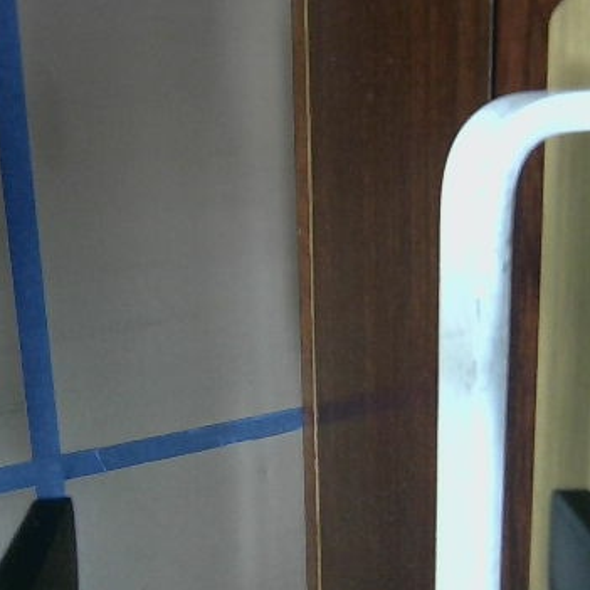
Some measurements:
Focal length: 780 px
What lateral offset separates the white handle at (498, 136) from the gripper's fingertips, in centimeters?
right 3 cm
